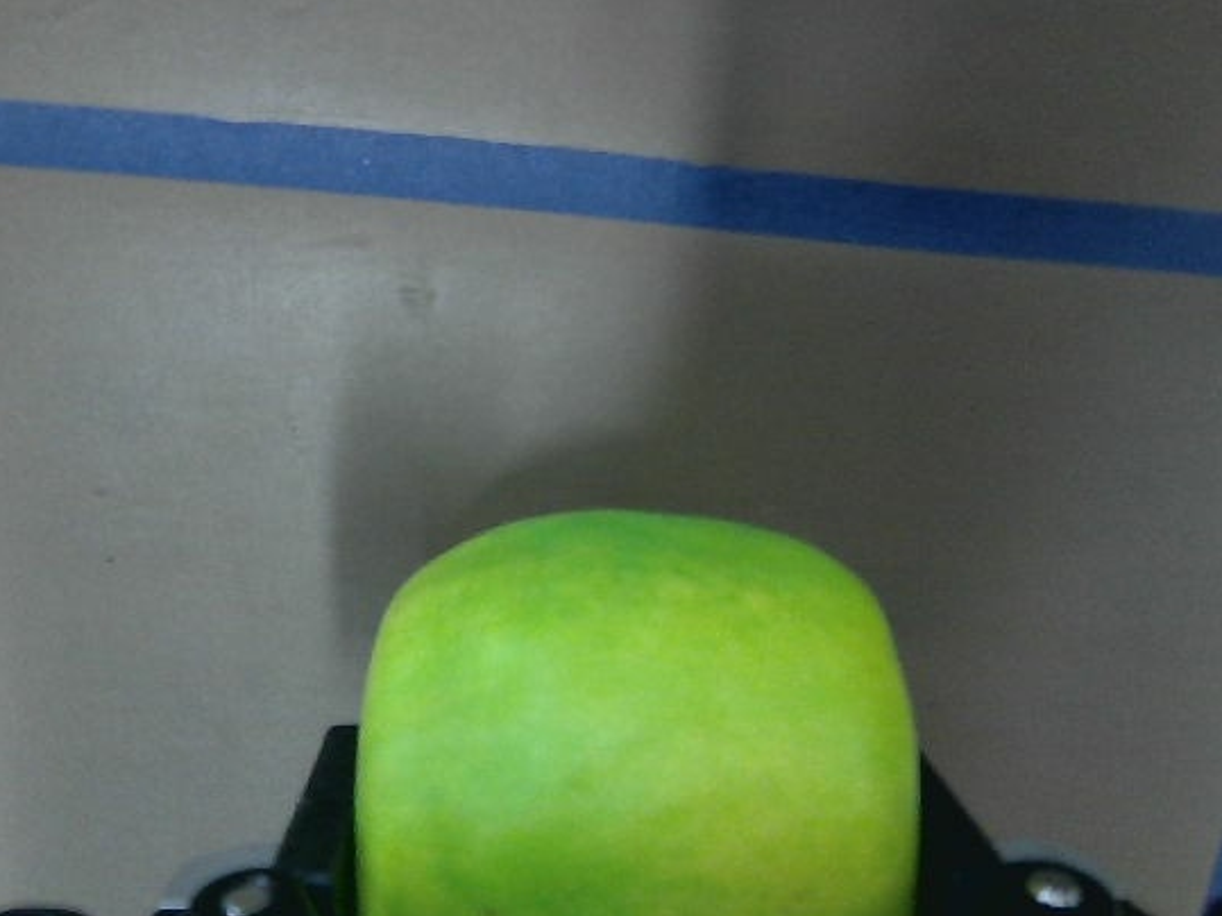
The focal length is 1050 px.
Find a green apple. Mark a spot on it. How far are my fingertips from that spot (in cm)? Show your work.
Where the fingertips would meet: pixel (622, 759), depth ≈ 16.0 cm
Green apple: pixel (638, 717), depth ≈ 12.2 cm
Forward = object depth - fingertip depth = 12.2 - 16.0 = -3.8 cm
Right of the fingertips ≈ -0.1 cm
Down from the fingertips ≈ -1.9 cm
Total distance = √(forward² + right² + down²) = √((-3.8)² + (-0.1)² + (-1.9)²) = 4.2 cm
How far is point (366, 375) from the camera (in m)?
0.17
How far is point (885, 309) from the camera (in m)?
0.17
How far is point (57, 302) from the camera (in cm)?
16.8
